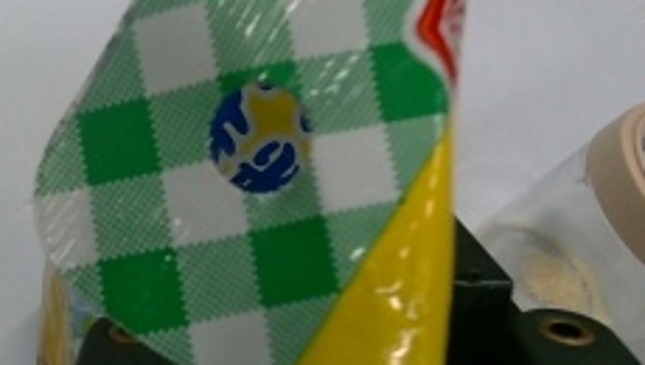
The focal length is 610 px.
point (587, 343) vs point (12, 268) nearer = point (587, 343)
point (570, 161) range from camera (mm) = 256
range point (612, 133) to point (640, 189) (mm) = 27
